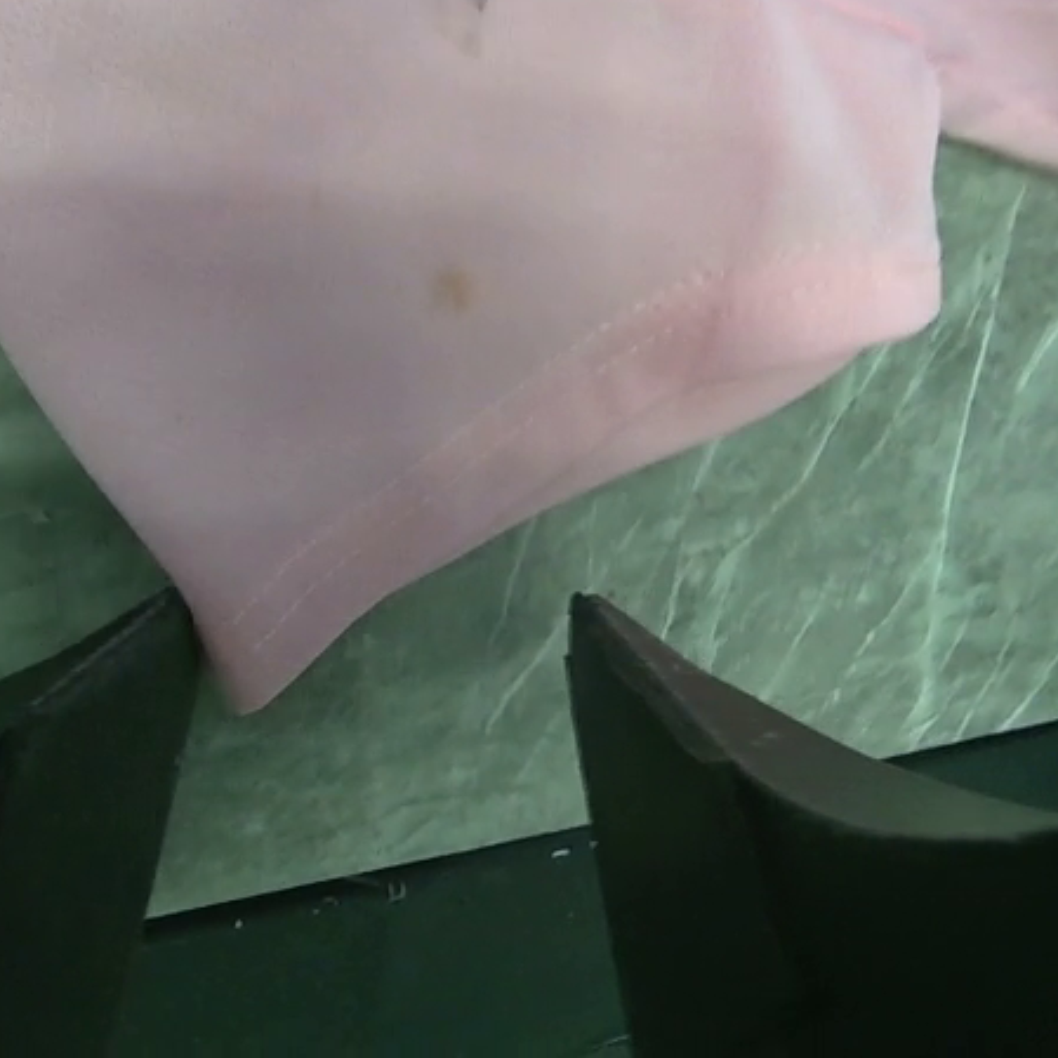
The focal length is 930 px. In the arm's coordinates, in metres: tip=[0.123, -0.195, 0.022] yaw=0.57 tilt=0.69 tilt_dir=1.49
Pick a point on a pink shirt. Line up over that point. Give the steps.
Pink shirt: at (420, 210)
Spot straight below the gripper: (349, 578)
Offset right in the picture ≈ 0.012 m
Offset up in the picture ≈ 0.060 m
Picture right, in the arm's axes = (cos(yaw), sin(yaw)) = (cos(0.57), sin(0.57)) = (0.842, 0.540)
Picture up, in the arm's axes = (-sin(yaw), cos(yaw)) = (-0.540, 0.842)
Move = offset right * picture right + offset up * picture up = 0.012 * (0.842, 0.540) + 0.060 * (-0.540, 0.842) = (-0.022, 0.057) m
Goal = tip + move = (0.123, -0.195) + (-0.022, 0.057) = (0.101, -0.138) m
Distance to move = sqrt((-0.022)^2 + 0.057^2) = 0.061 m
Lined up before the move (within 0.02 m)? 0.061 >= 0.02, so no
